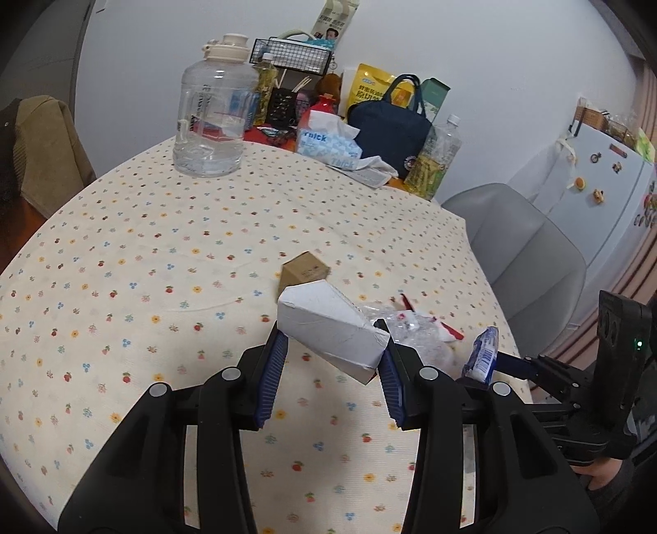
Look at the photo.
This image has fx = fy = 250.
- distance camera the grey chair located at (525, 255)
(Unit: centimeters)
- Roughly 52.0 centimeters from the viewpoint.
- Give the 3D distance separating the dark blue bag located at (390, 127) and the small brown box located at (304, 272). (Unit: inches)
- That's roughly 21.3 inches.
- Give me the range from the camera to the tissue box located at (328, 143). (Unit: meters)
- The depth is 0.496 meters.
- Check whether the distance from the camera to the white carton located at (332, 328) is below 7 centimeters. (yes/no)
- No.
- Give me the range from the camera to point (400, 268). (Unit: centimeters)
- The camera is 32.2 centimeters from point (400, 268).
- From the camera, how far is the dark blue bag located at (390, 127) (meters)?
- Roughly 0.562 meters from the viewpoint.
